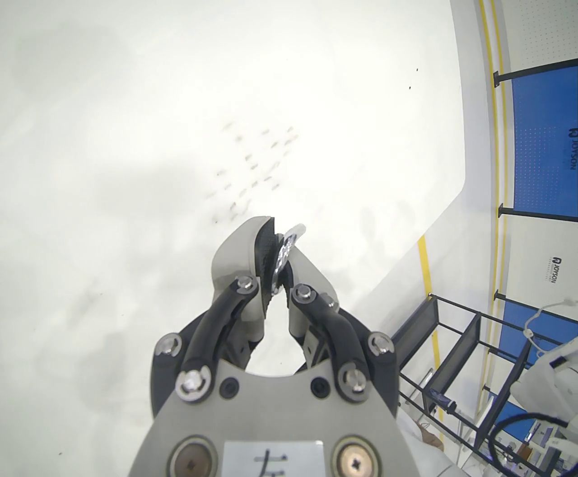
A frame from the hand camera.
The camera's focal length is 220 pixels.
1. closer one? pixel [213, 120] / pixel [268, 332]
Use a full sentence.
Looking at pixel [213, 120] and pixel [268, 332], the camera sits closer to pixel [213, 120].
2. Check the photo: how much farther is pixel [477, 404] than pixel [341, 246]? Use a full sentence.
The depth of pixel [477, 404] minus the depth of pixel [341, 246] comes out to 324.2cm.
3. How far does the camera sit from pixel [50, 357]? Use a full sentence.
The camera depth at pixel [50, 357] is 15.3cm.
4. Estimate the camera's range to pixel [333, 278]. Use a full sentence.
As far as I can tell, pixel [333, 278] is 30.7cm from the camera.
